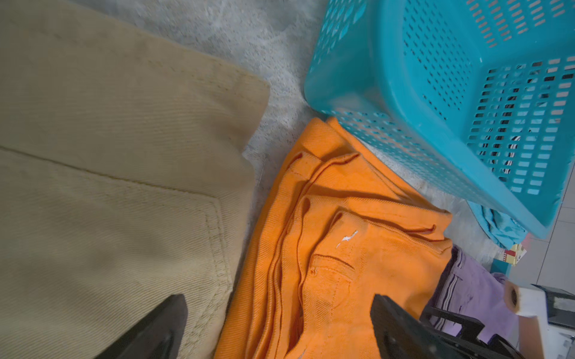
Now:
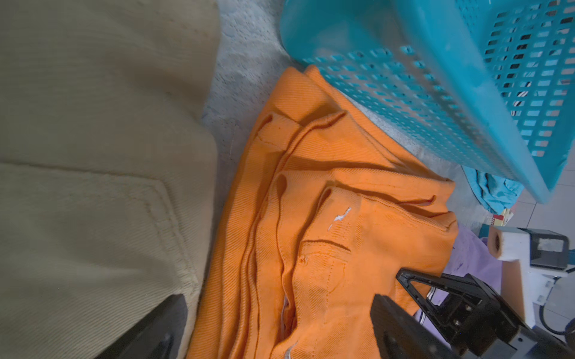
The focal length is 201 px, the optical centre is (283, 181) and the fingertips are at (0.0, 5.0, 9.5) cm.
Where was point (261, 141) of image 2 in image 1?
[292, 172]
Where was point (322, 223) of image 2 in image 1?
[332, 241]
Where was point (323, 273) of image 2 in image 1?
[329, 288]
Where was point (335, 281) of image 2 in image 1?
[340, 298]
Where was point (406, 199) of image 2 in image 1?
[411, 228]
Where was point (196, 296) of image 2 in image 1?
[228, 294]
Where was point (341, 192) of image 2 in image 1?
[350, 216]
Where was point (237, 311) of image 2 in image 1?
[265, 310]
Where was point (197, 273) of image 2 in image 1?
[231, 275]
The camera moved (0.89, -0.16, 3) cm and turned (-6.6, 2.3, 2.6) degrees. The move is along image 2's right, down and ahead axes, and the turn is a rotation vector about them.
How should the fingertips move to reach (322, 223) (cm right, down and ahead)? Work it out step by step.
In image 1: (332, 241)
Lens distortion: small
With the camera's turn undone = (332, 241) rotated by (6.6, -2.3, -2.6) degrees = (324, 214)
Disparity in y = 214 - 223 = -9 px, too small to triangulate
Estimated depth ≈ 15.9 cm
Right of the camera ≈ 3.1 cm
Down from the camera ≈ 3.1 cm
Offset = (right, down, depth) - fingertips = (3.1, 3.1, 15.9) - (0.0, 5.0, 9.5) = (3.1, -1.9, 6.4) cm
Between the fingers? no
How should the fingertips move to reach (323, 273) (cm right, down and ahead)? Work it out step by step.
In image 1: (329, 288)
Lens distortion: small, but non-square pixels can throw off triangulation
Estimated depth ≈ 16.7 cm
Right of the camera ≈ 3.3 cm
Down from the camera ≈ 7.1 cm
Offset = (right, down, depth) - fingertips = (3.3, 7.1, 16.7) - (0.0, 5.0, 9.5) = (3.3, 2.1, 7.2) cm
Between the fingers? no
